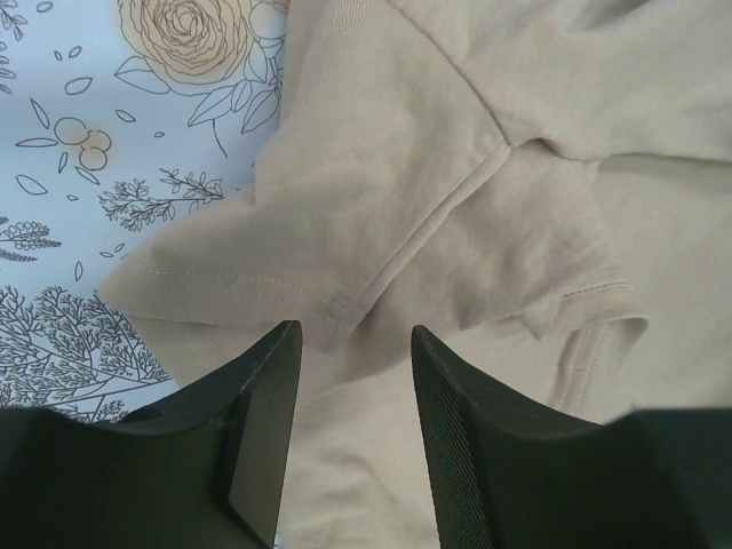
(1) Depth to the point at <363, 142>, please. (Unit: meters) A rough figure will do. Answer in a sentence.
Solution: The distance from the camera to the point at <363, 142> is 0.12 m.
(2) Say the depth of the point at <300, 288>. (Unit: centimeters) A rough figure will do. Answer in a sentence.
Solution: The point at <300, 288> appears at a camera distance of 16 cm.
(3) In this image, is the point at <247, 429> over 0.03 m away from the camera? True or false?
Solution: true
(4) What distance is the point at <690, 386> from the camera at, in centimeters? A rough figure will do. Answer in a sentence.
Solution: The point at <690, 386> lies at roughly 26 cm from the camera.
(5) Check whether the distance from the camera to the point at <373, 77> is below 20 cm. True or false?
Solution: true
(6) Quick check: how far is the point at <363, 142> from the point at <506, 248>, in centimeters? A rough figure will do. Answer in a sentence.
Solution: The Euclidean distance from the point at <363, 142> to the point at <506, 248> measures 5 cm.
